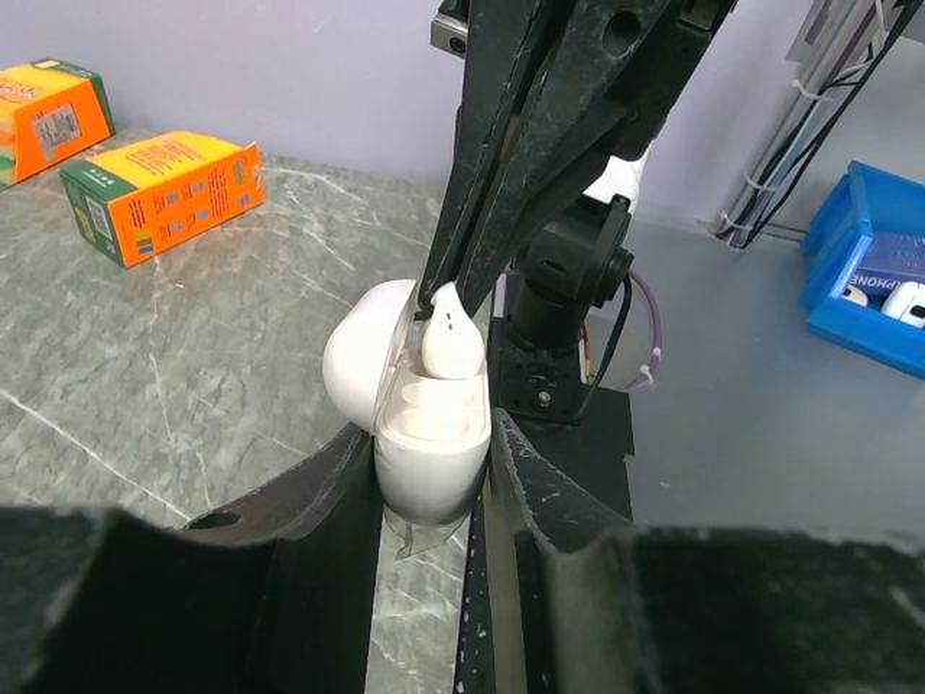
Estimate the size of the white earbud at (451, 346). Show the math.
Real size ≈ 2.4 cm
Opposite edges: (442, 287), (457, 379)
Size in the image = sqrt((457 - 442)^2 + (379 - 287)^2) = 93 px
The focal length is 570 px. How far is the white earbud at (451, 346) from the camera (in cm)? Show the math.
Distance = focal length * real size / size in the image = 570 * 2.4 / 93 = 14.7 cm
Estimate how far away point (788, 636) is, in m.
0.031
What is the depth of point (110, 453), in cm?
37.8
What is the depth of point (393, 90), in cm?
66.3
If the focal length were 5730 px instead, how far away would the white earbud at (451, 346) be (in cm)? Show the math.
Distance = focal length * real size / size in the image = 5730 * 2.4 / 93 = 147.9 cm
